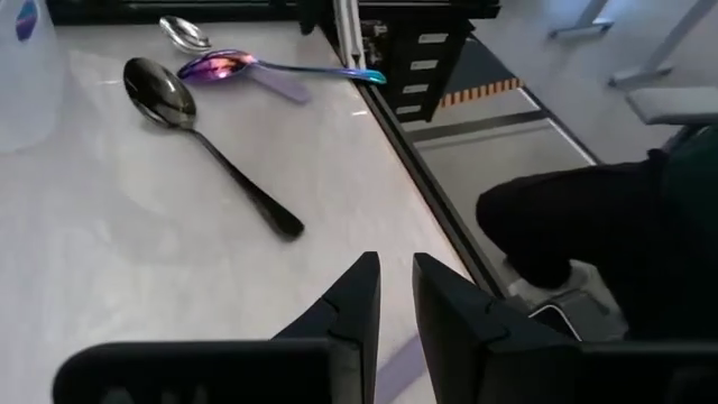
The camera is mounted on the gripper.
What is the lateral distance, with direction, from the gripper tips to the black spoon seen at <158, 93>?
Left 16.9 cm.
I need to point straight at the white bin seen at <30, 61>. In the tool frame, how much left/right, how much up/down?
Left 23.1 cm; up 6.4 cm.
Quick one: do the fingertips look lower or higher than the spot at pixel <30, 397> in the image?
Higher.
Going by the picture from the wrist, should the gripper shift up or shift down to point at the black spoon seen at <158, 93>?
Up.
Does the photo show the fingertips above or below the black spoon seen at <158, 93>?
Below.
